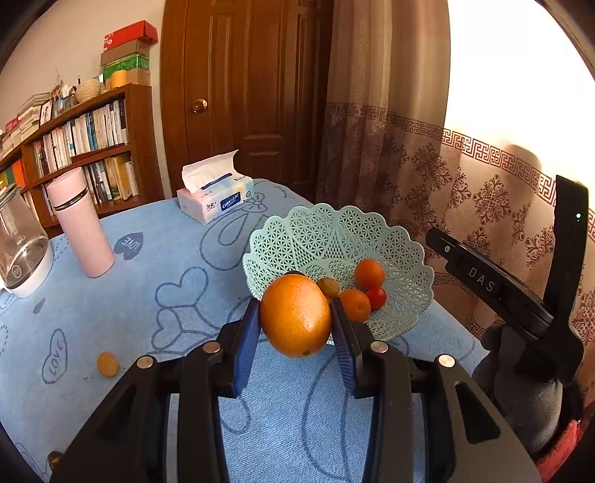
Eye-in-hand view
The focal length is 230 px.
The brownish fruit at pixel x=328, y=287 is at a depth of 0.248 metres.
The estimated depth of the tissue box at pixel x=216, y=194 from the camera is 0.376 metres.
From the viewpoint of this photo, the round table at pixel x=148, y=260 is 0.296 metres away.
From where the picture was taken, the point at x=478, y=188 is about 0.431 metres away.
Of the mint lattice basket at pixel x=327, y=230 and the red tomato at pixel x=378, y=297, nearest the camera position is the red tomato.
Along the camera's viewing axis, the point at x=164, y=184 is 1.051 metres out.
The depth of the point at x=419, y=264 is 0.249 metres.
